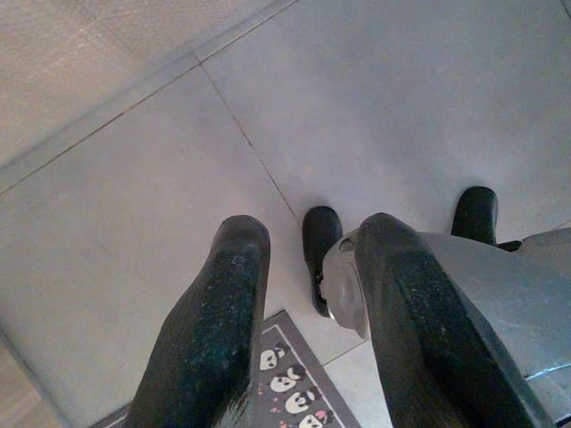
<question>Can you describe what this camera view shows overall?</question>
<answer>The view looks down at a grey tiled floor, with two dark gripper fingers reaching in from the bottom edge. A person in grey trousers and black shoes stands on the right, and part of a dark mat with cartoon pandas shows near the bottom. A light, textured surface fills the upper left corner.</answer>
<question>What depth would a depth sensor at the camera report for the mat located at (285, 378) (centimetres)? A rough figure will do. Return JSON.</question>
<answer>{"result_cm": 66}</answer>
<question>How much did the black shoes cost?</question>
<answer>I can't tell what the shoes cost from the photo.</answer>
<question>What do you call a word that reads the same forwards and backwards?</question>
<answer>A word that reads the same in both directions is called a palindrome.</answer>
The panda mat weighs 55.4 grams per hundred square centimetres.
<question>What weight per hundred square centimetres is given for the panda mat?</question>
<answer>55.4 grams</answer>
<question>Let me check the distance from the mat located at (285, 378) to the point at (293, 341). (Unit: centimetres) A rough figure will do. Return JSON.</question>
<answer>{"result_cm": 7}</answer>
